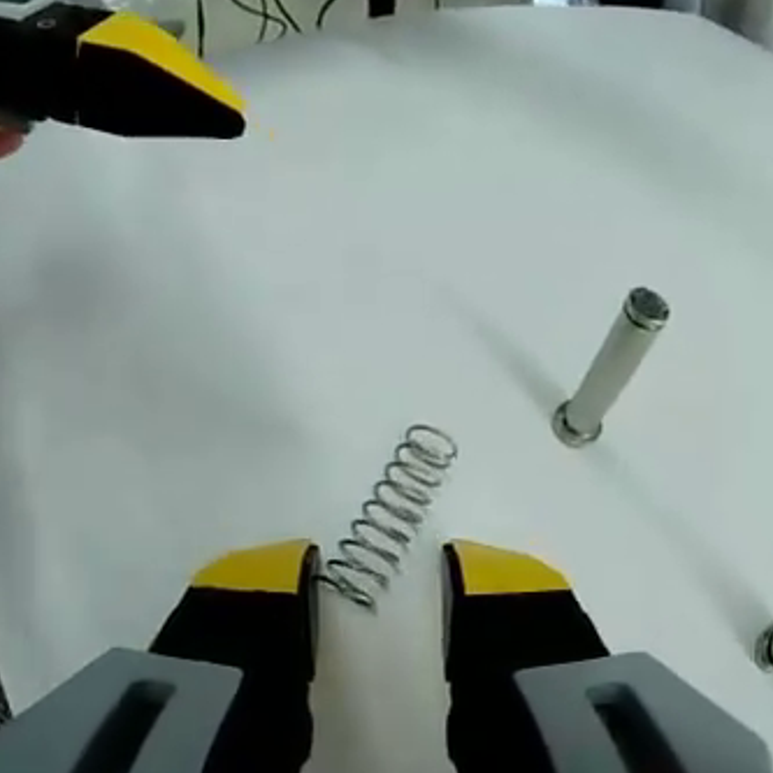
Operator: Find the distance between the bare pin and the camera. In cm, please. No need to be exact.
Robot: 11 cm
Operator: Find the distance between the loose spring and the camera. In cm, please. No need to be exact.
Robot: 13 cm
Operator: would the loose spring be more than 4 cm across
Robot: No
